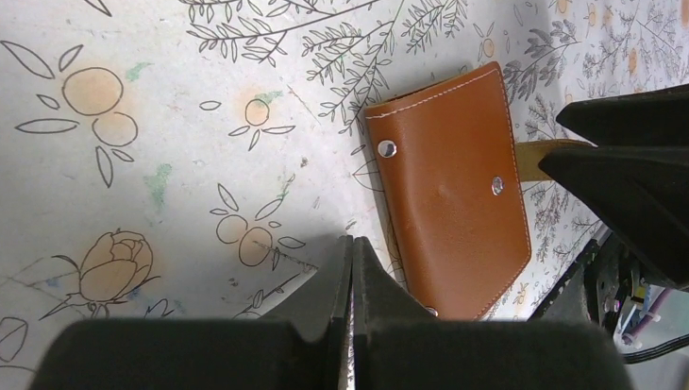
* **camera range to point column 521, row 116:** 8.8 inches
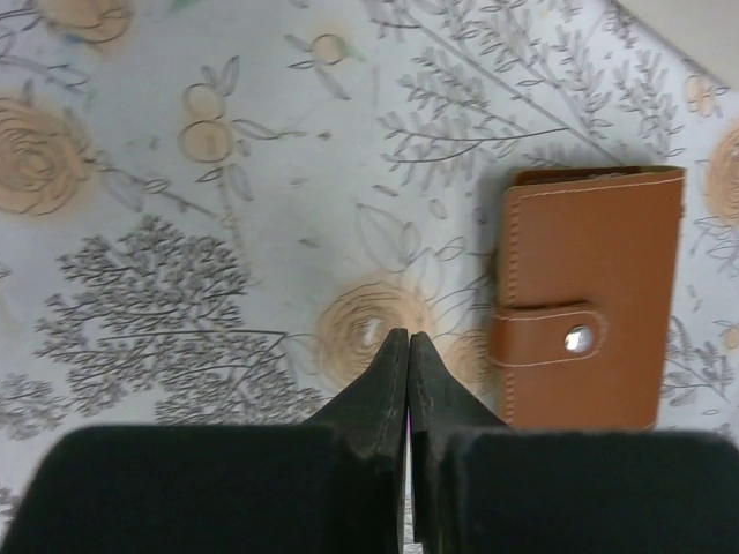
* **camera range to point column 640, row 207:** 6.2 inches
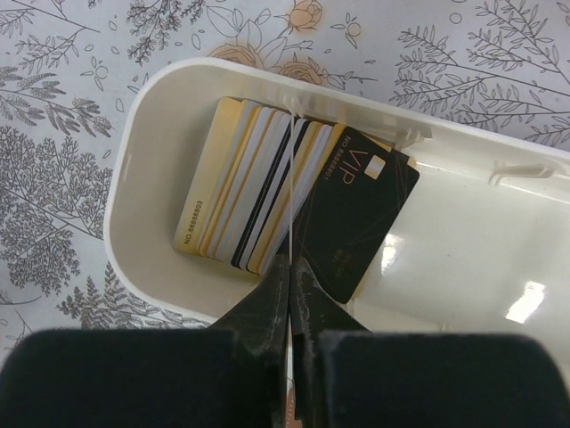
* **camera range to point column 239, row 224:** 8.0 inches
